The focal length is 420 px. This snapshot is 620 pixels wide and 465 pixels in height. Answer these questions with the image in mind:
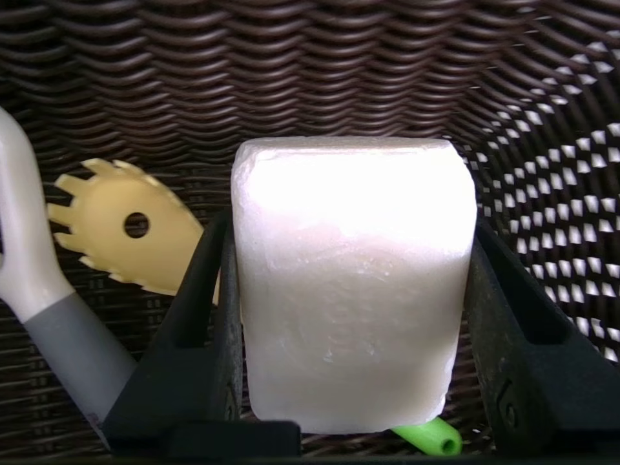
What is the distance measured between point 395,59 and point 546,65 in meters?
0.055

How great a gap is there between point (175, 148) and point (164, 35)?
57 mm

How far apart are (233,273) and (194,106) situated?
0.201 feet

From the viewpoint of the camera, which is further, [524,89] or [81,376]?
[524,89]

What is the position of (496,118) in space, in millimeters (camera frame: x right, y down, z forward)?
(77, -47, 170)

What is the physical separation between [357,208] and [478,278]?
0.122ft

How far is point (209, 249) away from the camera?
0.373 ft

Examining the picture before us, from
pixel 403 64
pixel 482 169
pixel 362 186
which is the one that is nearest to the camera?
pixel 362 186

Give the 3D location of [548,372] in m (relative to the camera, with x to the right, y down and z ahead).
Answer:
(0.045, 0.026, 0.077)

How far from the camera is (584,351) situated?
82 mm

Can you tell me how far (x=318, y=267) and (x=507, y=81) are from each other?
0.103m

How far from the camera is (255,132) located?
0.158 meters

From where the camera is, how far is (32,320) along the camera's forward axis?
0.399 feet

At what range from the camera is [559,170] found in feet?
0.516

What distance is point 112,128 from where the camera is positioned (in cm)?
14.5

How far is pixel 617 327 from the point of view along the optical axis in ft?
0.470

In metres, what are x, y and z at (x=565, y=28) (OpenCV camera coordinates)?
(0.079, -0.063, 0.126)

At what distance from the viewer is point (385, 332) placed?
0.381 feet

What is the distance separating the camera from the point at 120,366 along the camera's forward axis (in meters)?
0.127

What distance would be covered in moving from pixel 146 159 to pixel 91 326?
0.224 feet

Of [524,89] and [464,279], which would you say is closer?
[464,279]

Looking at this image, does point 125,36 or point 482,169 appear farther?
point 482,169

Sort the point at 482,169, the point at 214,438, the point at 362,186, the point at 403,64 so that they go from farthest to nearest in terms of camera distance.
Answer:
the point at 482,169
the point at 403,64
the point at 362,186
the point at 214,438
